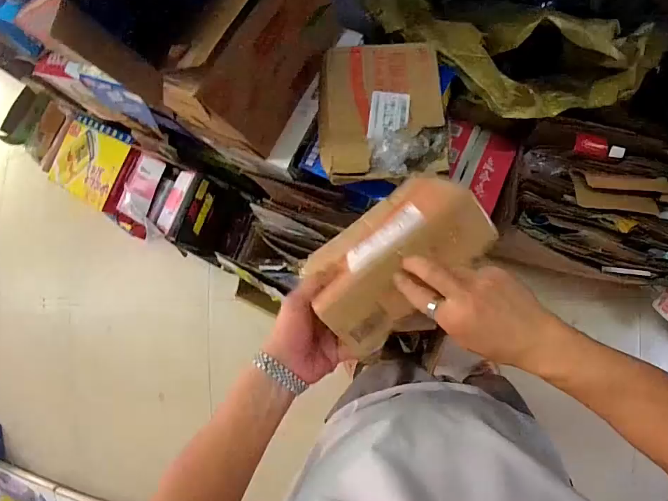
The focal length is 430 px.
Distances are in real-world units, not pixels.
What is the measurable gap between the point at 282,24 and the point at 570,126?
0.650 meters

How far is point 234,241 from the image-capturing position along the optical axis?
1305mm

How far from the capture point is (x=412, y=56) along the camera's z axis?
2.536ft

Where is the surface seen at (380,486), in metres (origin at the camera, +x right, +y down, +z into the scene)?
(0.030, 0.185, 0.300)

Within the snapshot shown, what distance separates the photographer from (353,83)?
0.764m

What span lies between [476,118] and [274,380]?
865mm

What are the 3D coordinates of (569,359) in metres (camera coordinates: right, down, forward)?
(0.206, 0.096, 0.331)

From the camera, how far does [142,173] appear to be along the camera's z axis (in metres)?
1.282

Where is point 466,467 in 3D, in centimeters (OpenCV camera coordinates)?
(10.3, 17.8, 30.7)

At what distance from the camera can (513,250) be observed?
0.994m

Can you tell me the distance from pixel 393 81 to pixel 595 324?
1.059m

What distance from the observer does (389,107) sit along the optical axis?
75.5cm

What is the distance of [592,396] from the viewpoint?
312 mm

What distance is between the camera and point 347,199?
906 millimetres

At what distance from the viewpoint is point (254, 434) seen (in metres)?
0.418
